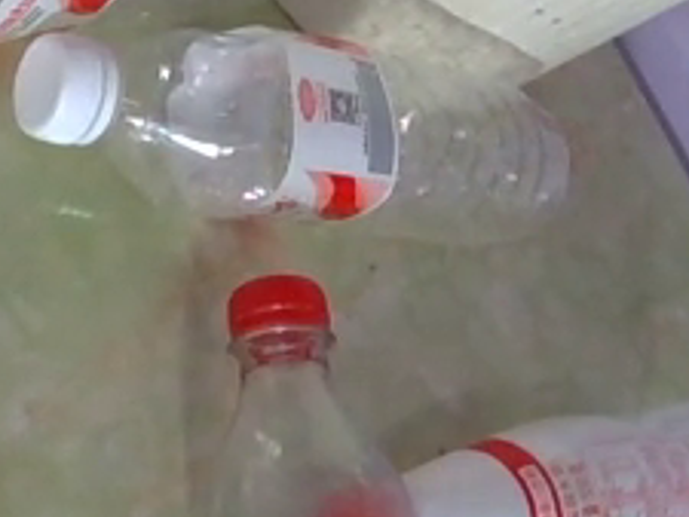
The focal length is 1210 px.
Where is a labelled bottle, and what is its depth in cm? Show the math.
Location: (246, 123)
Edge pixels: (283, 212), (302, 36)
Apparent size = √((302 − 283)² + (212 − 36)²) = 177 px
Actual size ≈ 5.7 cm
Depth = focal length × actual size / apparent size = 1210 × 5.7 / 177 = 39.0 cm
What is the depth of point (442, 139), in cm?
41.6
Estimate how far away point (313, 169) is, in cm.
37.6
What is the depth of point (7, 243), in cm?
34.8
